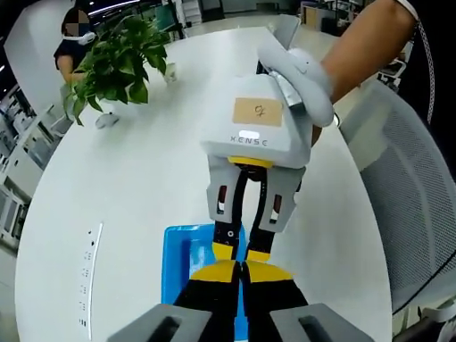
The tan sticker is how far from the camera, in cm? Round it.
10
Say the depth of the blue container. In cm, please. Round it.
29
